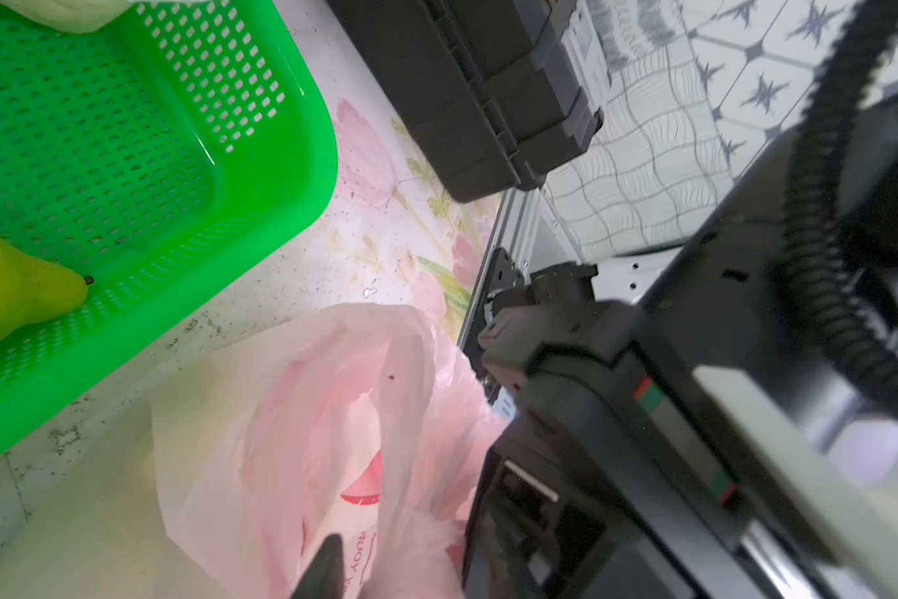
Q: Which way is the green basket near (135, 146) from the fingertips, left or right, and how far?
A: left 7.3 inches
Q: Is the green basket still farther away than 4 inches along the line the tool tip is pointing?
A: yes
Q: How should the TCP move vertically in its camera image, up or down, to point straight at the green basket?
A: up
